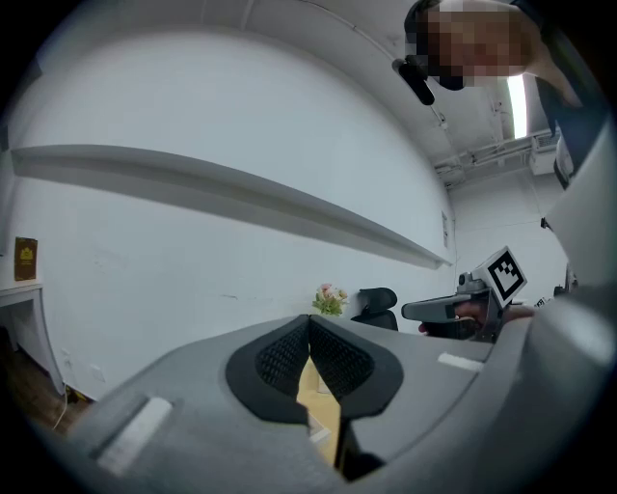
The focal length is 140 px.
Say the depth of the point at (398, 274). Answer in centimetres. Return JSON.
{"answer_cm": 151.6}
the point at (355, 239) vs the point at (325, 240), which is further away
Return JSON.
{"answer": "point at (355, 239)"}
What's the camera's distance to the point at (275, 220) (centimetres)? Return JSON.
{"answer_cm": 82.8}
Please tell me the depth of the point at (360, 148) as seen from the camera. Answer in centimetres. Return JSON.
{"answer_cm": 106.0}
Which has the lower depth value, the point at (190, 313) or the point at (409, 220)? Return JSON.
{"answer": "point at (190, 313)"}
